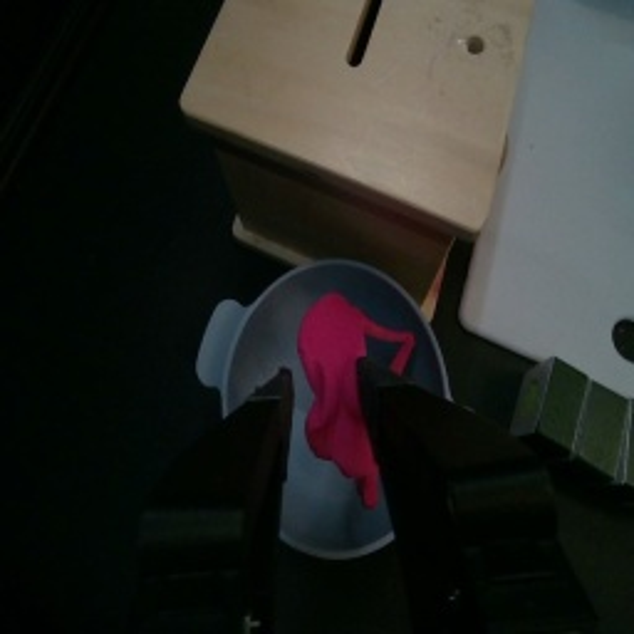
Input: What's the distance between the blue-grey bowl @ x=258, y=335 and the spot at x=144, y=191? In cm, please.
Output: Around 14.9 cm.
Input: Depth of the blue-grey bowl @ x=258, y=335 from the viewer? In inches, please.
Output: Around 9.1 in.
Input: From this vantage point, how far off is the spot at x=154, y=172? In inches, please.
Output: Around 12.0 in.
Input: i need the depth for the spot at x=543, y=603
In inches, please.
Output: Around 2.5 in.
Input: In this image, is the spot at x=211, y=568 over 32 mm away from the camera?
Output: Yes.
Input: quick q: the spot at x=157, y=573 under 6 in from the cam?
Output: Yes.
